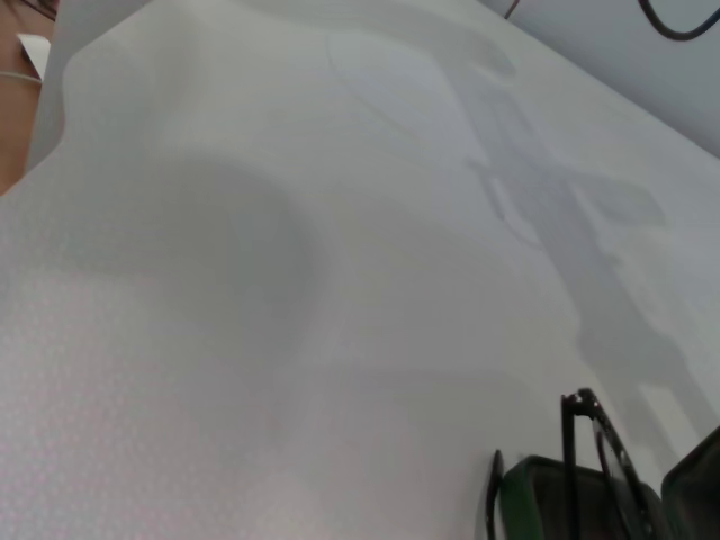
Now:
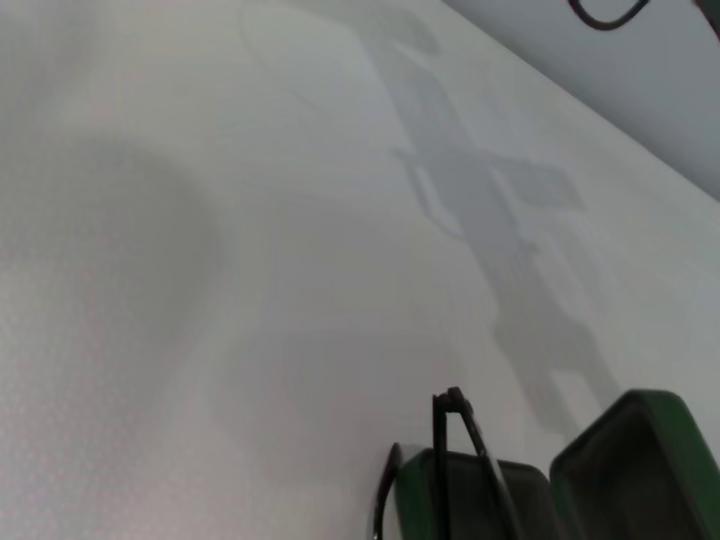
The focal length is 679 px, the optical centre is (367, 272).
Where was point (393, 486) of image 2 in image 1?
[498, 496]
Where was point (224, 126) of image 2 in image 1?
[310, 145]
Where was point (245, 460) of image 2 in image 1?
[352, 466]
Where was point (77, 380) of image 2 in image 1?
[192, 385]
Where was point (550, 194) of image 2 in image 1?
[627, 207]
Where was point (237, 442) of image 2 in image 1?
[343, 448]
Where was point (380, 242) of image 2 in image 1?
[464, 254]
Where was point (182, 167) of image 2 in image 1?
[274, 183]
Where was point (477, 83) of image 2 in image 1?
[546, 100]
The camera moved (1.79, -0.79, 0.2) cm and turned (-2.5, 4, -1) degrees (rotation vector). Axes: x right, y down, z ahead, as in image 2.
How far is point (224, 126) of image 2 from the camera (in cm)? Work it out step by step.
In image 1: (310, 145)
Lens distortion: small
Without the rotation = (310, 145) rotated by (2.5, -4, 1) degrees = (264, 111)
Shift in x = 264 − 224 = 40 px
Pixels from centre = 264 − 367 = -103 px
Depth = (focal length × move right − pixels from centre × move ahead) ÷ shift = (679 × 1.79 − (-103) × 0.2) ÷ 40 = (1215.41 − (-20.6)) ÷ 40 = 1236.01 ÷ 40 = 30.9 cm
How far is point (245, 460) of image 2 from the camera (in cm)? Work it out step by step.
In image 1: (352, 466)
Lens distortion: small
Without the rotation = (352, 466) rotated by (2.5, -4, 1) degrees = (302, 434)
Shift in x = 302 − 245 = 57 px
Pixels from centre = 302 − 367 = -65 px
Depth = (focal length × move right − pixels from centre × move ahead) ÷ shift = (679 × 1.79 − (-65) × 0.2) ÷ 57 = (1215.41 − (-13)) ÷ 57 = 1228.41 ÷ 57 = 21.6 cm
